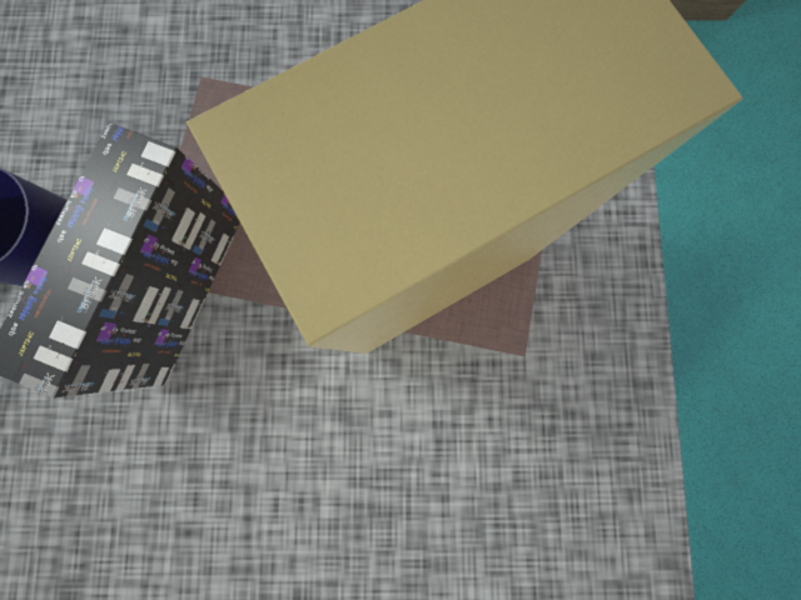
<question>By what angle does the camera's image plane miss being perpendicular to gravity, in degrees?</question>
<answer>about 8 deg</answer>
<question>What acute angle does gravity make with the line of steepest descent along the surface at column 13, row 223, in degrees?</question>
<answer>about 1 deg</answer>
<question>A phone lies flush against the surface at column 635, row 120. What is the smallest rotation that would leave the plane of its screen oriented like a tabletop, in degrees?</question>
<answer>about 0 deg</answer>
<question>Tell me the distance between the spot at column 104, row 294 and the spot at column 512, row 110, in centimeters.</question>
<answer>about 25.7 cm</answer>
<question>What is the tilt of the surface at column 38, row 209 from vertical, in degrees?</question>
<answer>about 0 deg</answer>
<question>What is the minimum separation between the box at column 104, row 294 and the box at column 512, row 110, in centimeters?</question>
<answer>about 8.6 cm</answer>
